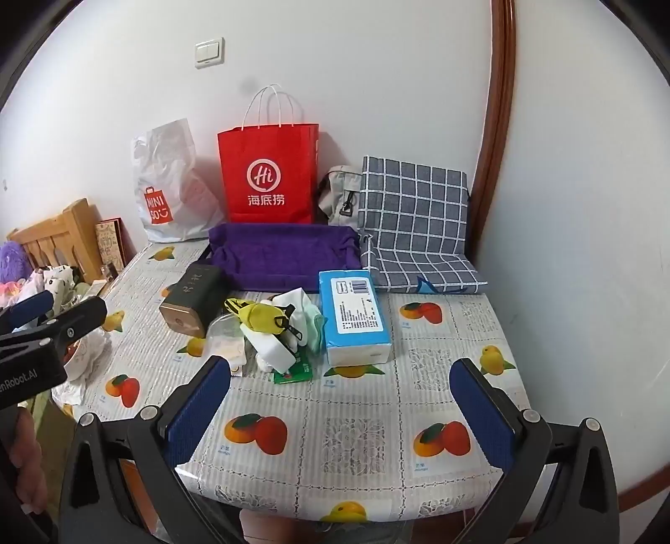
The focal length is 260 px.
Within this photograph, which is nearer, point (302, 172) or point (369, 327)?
point (369, 327)

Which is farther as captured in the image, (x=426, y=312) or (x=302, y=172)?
(x=302, y=172)

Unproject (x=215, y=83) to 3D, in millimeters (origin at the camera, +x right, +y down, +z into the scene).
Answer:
(-346, -555, 483)

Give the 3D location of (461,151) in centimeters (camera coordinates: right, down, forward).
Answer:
(35.5, -39.3, 62.6)

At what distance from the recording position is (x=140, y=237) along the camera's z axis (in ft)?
2.530

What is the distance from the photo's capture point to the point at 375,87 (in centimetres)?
52.4

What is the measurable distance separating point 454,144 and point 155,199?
0.816 meters

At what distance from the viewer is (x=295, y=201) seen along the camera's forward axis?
1.988 feet

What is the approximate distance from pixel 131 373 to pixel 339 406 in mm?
349

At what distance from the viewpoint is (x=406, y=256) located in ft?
1.873

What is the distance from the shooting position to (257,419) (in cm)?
29.3

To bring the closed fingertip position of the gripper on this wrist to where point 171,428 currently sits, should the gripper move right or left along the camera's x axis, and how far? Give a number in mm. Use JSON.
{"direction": "left", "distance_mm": 51}

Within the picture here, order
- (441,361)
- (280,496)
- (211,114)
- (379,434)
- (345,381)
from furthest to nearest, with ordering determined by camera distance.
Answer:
(211,114) → (441,361) → (345,381) → (379,434) → (280,496)

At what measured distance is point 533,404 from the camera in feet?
1.381

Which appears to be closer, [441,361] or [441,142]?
[441,361]

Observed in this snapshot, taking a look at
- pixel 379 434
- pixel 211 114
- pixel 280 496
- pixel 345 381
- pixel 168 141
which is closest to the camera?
pixel 280 496

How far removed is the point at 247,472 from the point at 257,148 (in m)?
0.617

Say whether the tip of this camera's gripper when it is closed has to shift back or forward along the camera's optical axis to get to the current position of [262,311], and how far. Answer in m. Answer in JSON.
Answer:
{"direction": "forward", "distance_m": 0.180}

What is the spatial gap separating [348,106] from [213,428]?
0.744 metres

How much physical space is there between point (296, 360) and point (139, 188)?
594mm

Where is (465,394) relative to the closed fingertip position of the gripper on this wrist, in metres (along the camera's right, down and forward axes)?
(0.048, 0.007, -0.043)

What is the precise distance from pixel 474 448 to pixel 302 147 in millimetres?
652

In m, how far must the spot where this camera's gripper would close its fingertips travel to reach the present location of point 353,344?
0.209

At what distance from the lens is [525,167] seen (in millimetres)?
476

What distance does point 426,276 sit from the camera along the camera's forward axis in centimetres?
49.9

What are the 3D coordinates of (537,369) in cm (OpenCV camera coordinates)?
(44.4, 19.2, 43.3)

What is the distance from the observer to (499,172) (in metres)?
0.595
